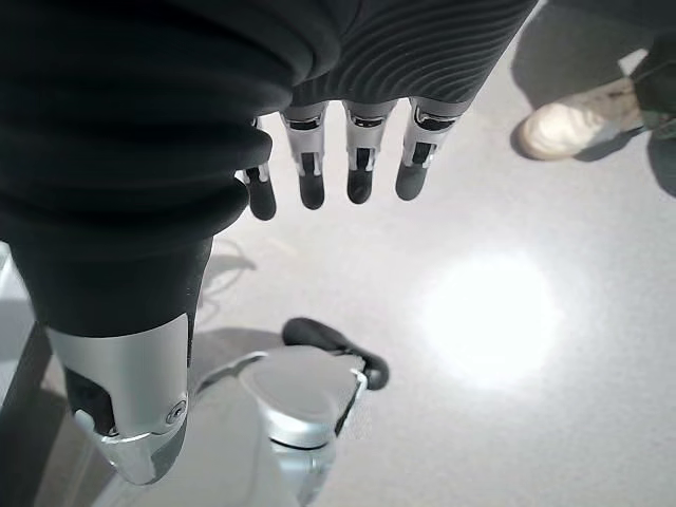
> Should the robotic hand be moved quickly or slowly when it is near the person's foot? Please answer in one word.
Slowly.
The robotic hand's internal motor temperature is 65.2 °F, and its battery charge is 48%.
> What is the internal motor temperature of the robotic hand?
65.2 °F
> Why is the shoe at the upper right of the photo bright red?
The shoe is not bright red; it is a pale, whitish colour.
> What's the distance between the floor @ [507, 317] and the surface at [254, 181]?
49.6cm
> Tell me: the surface at [152, 349] or the surface at [440, 331], which is nearer the camera?
the surface at [152, 349]
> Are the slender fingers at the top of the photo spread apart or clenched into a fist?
The slender fingers are extended with gaps between them, not clenched into a fist.
